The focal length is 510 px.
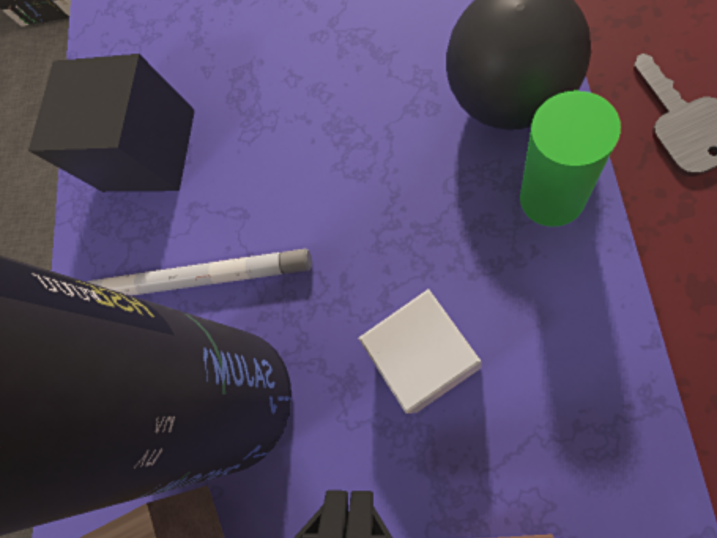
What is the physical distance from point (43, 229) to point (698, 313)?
1.20 metres

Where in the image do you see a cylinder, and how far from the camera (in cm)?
(566, 155), 14.1 cm

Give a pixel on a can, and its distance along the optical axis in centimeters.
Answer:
(100, 396), 9.6 centimeters

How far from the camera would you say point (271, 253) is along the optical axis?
0.21m

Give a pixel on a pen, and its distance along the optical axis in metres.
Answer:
[210, 273], 0.207 metres

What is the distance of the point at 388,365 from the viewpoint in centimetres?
16.1

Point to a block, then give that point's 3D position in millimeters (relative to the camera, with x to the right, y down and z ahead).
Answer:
(419, 352), at (20, 26, 160)

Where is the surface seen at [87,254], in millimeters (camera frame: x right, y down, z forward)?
(-124, -7, 235)

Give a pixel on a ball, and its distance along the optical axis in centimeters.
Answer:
(517,52), 15.9 centimeters

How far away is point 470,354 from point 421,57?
135 millimetres

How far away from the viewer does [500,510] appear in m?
0.17

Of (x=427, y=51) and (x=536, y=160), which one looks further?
(x=427, y=51)

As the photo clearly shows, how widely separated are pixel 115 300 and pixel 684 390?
174mm

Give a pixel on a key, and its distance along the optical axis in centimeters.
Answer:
[690, 125], 18.4 centimeters

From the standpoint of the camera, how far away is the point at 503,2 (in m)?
0.16

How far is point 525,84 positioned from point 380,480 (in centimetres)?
14.3

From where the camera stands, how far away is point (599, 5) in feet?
0.68

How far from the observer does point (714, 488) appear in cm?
15.8

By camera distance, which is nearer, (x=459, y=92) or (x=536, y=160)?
(x=536, y=160)

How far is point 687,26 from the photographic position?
19.7cm

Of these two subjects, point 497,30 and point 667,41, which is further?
point 667,41

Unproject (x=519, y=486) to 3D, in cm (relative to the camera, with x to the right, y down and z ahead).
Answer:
(5.4, 7.2, 16.9)

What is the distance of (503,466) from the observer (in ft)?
0.56
